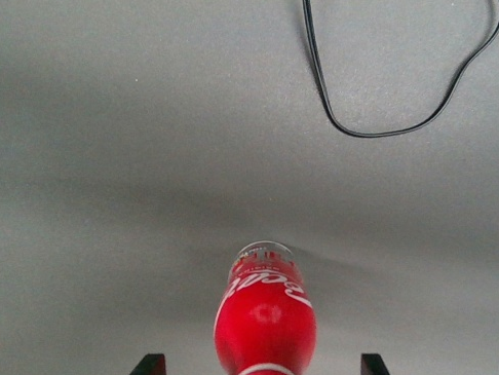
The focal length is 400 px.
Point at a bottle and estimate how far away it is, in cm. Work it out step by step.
Location: (265, 328)
Opposite edges: (218, 355), (311, 355)
Apparent size = 311 - 218 = 93 px
Actual size ≈ 4.3 cm
Distance from the camera = focal length × actual size / apparent size = 400 × 4.3 / 93 = 18.5 cm
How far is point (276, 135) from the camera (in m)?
0.287
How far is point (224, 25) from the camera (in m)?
0.273
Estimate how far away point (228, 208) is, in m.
0.294
